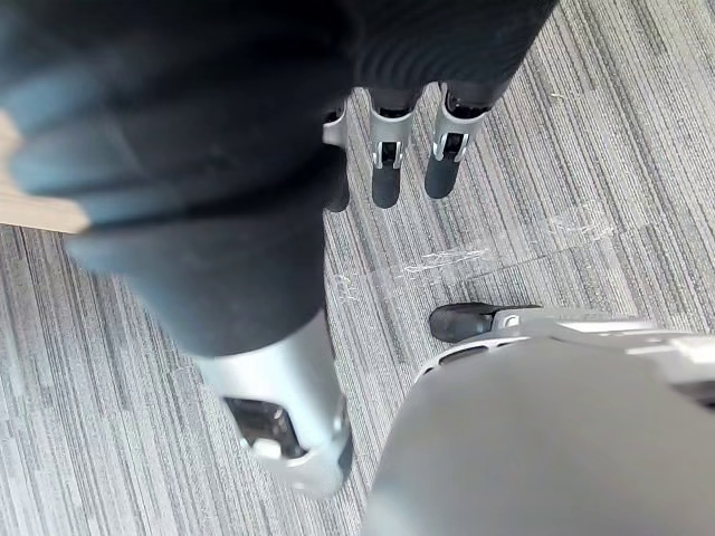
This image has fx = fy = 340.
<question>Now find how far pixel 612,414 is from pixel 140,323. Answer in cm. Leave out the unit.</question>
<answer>84.9</answer>
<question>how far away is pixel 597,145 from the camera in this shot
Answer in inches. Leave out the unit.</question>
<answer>20.7</answer>
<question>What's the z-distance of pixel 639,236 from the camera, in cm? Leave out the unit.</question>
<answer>51.0</answer>
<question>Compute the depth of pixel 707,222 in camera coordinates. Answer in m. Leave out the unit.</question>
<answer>0.485</answer>
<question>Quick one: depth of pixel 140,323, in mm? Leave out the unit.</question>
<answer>760</answer>
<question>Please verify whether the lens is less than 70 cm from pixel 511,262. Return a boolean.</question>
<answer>True</answer>
